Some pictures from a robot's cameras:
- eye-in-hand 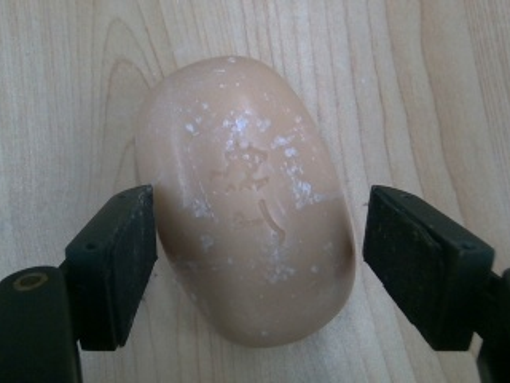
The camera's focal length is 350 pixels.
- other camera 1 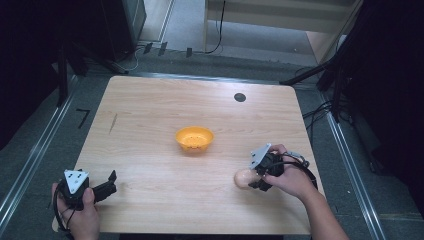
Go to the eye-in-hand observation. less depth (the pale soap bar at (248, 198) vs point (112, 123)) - The pale soap bar at (248, 198).
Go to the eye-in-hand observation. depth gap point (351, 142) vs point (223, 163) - 1.3 inches.
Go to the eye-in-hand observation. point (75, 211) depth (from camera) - 4.7 inches.
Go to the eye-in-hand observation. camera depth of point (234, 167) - 3.8 inches.
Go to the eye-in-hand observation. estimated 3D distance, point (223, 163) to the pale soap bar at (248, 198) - 0.5 inches.
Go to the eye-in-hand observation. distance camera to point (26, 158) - 4.6 inches.
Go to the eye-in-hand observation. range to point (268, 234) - 3.8 inches.
